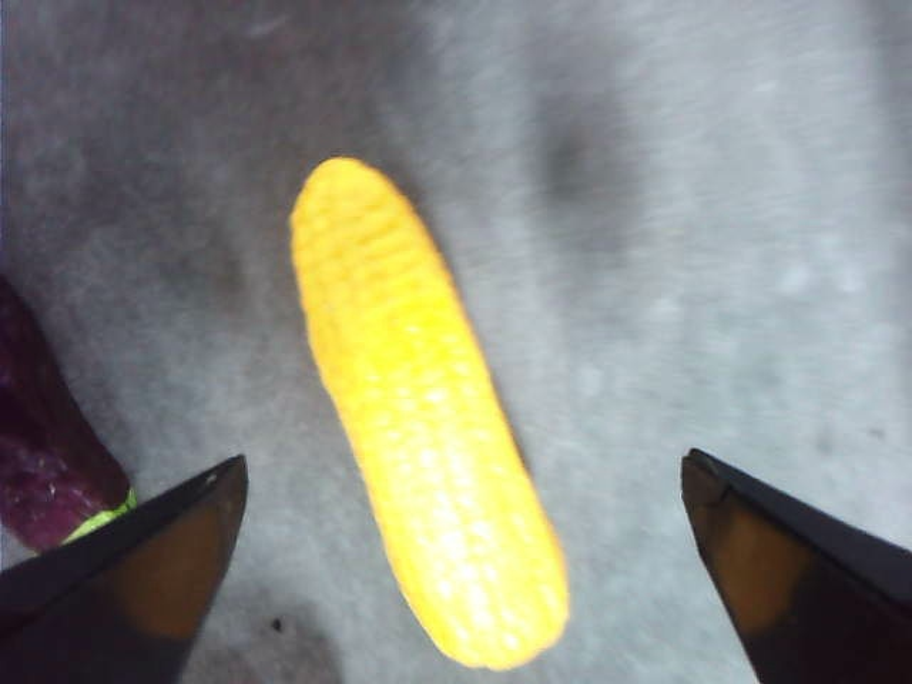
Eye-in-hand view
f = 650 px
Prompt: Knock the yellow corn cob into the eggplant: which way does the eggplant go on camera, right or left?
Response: left

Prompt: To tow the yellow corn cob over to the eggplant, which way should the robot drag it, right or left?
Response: left

